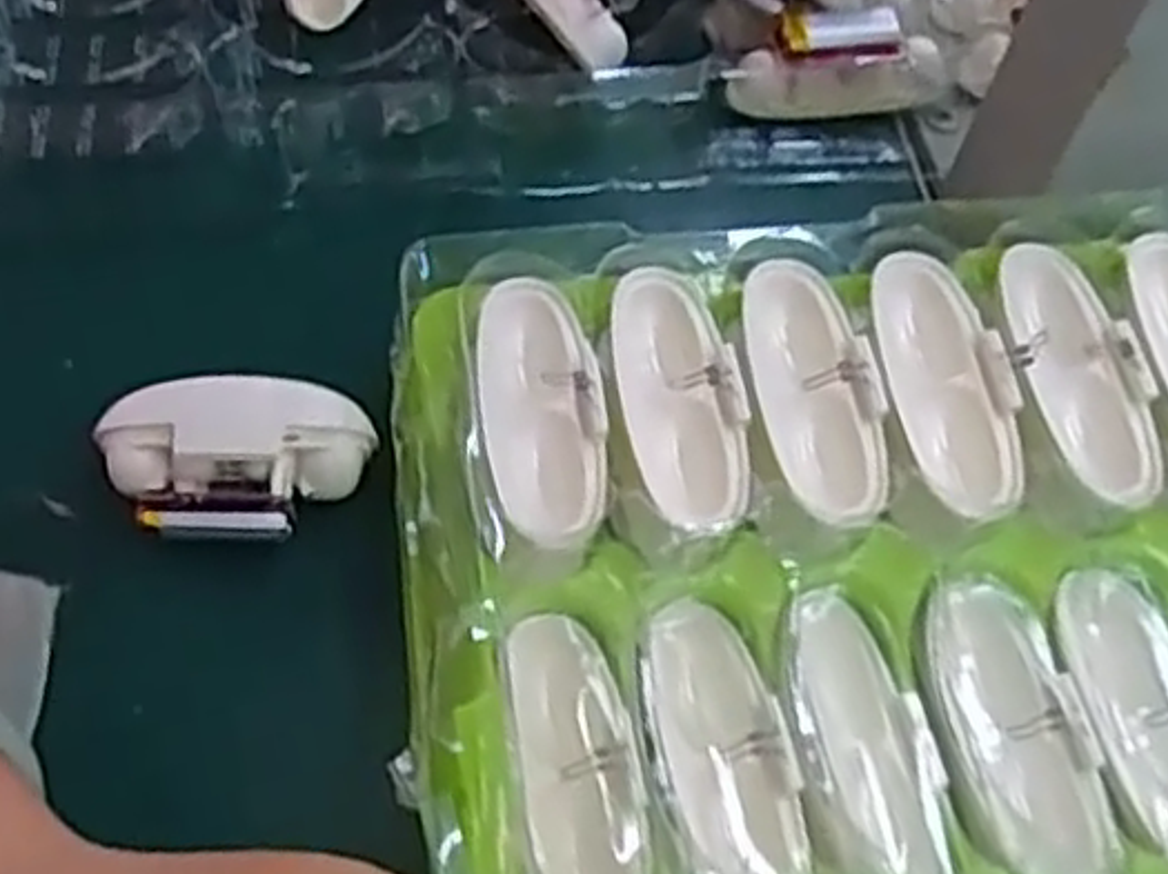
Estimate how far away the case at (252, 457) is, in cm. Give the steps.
Edges: (94, 442), (377, 442)
Actual span ≈ 6.9 cm
Span in the image = 377 - 94 = 283 px
Focal length ≈ 1360 px
Depth = focal length · actual span / span in the image = 1360 · 6.9 / 283 = 33.2 cm
